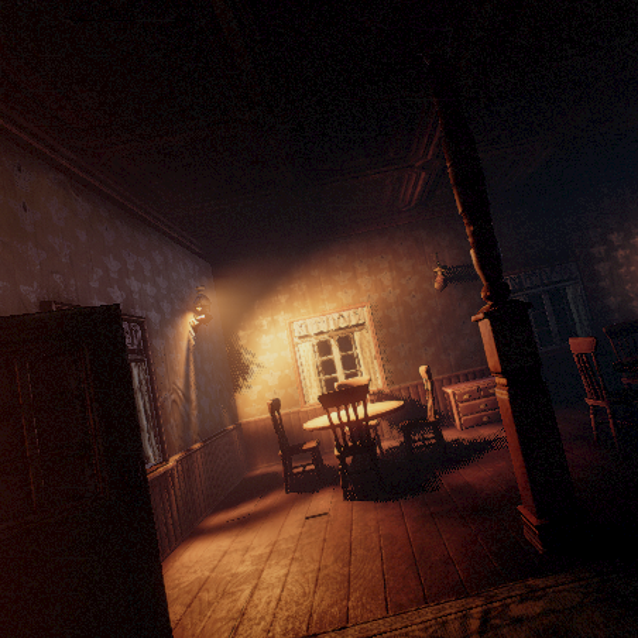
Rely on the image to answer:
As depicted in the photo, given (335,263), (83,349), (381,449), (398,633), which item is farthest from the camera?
(335,263)

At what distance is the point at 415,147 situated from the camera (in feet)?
18.2

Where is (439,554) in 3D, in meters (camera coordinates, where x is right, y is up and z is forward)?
(0.89, -1.72, 3.28)

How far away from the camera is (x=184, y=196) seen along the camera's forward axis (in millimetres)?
5880

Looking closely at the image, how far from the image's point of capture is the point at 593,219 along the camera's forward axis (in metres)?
7.94

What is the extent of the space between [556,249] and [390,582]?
276 inches

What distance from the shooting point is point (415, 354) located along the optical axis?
8.06m

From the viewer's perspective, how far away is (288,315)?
8333mm

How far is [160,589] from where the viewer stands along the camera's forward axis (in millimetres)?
2946

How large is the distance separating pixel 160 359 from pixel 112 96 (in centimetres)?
294

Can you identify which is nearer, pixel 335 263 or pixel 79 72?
pixel 79 72

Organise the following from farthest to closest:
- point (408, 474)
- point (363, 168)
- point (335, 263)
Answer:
point (335, 263)
point (363, 168)
point (408, 474)

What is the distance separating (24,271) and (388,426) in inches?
234

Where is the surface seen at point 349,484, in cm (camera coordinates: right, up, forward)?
(40, -206, 569)

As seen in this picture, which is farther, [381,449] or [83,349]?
[381,449]

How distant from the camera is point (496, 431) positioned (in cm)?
656

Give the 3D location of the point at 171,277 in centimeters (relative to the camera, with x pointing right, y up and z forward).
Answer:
(-201, 59, 653)

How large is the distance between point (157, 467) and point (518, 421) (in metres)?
3.60

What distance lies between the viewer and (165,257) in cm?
648

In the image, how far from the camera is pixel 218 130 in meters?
4.47

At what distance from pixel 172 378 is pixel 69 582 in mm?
3211

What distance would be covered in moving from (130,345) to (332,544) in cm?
277
